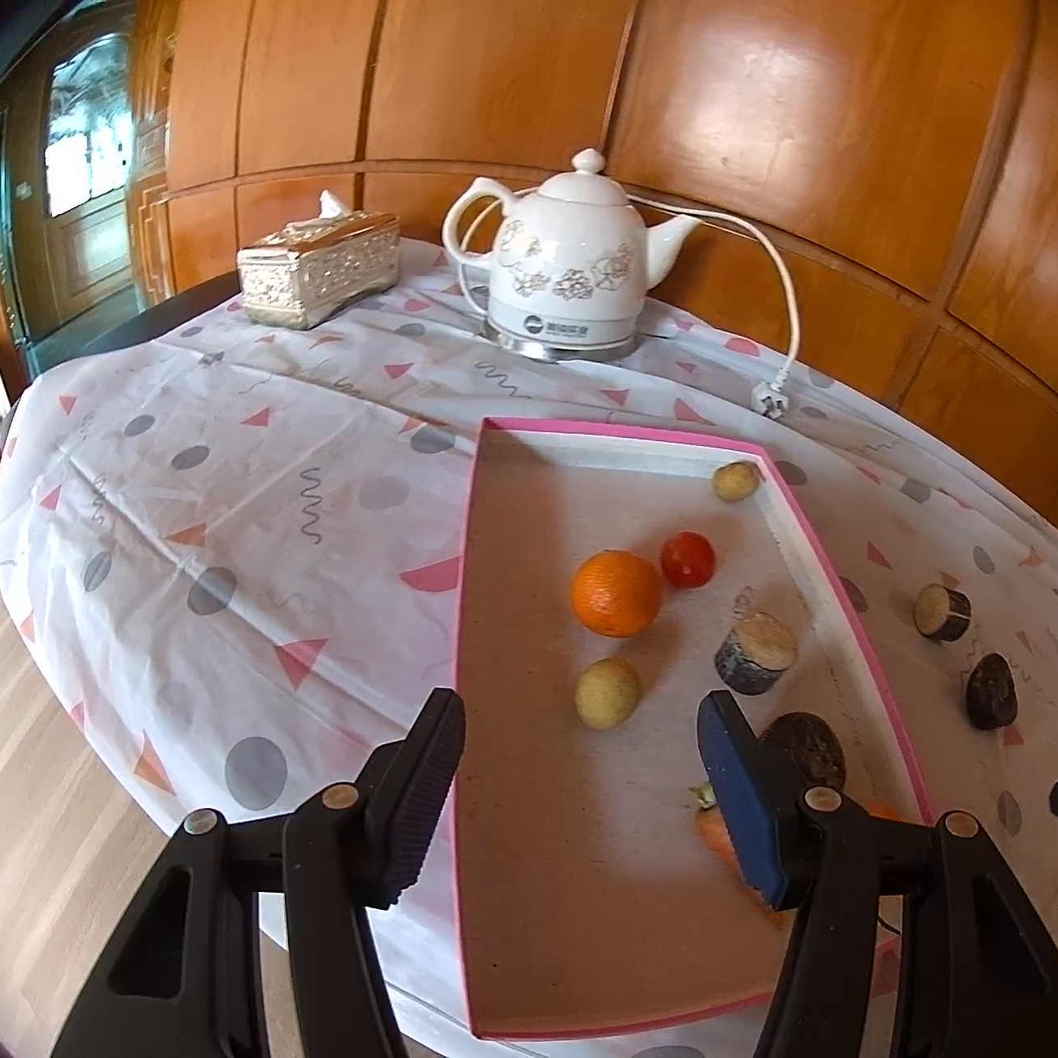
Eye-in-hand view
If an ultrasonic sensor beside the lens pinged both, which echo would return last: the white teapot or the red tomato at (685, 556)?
the white teapot
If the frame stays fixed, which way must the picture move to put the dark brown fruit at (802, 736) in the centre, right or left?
left
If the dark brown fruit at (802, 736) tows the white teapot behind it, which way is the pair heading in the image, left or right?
right
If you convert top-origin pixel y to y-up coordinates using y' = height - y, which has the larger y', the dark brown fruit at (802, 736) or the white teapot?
the white teapot
